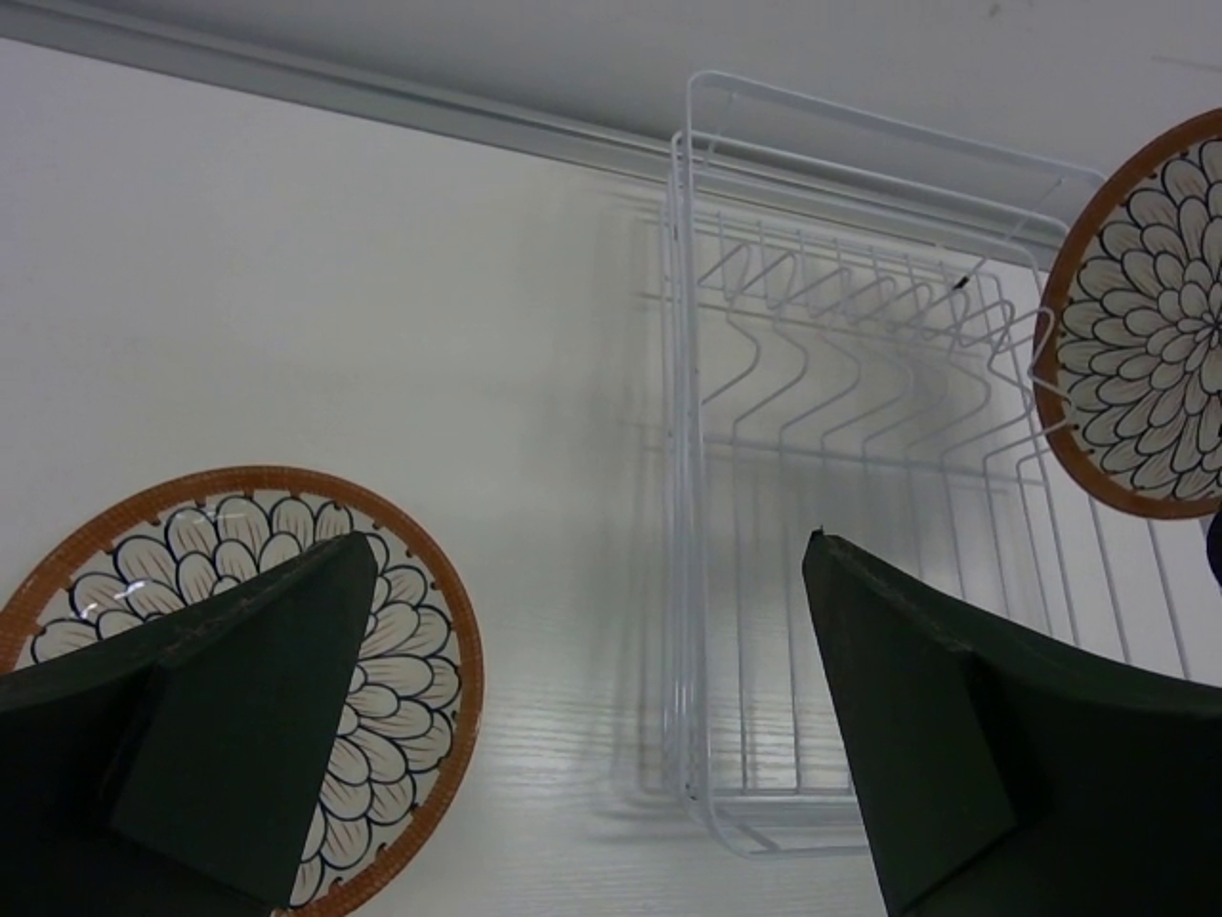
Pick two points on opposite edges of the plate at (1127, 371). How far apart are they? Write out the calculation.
Physical size ≈ 18.3 cm
Edges: (1127, 163), (1127, 511)
Apparent size = 511 - 163 = 348 px
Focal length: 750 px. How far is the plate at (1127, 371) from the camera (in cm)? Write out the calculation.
Distance = focal length * physical size / apparent size = 750 * 18.3 / 348 = 39.4 cm
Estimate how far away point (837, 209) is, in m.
0.583
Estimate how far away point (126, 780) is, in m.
0.074
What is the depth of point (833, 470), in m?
0.489
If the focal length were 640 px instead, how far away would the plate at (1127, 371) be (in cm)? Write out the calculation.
Distance = focal length * physical size / apparent size = 640 * 18.3 / 348 = 33.7 cm
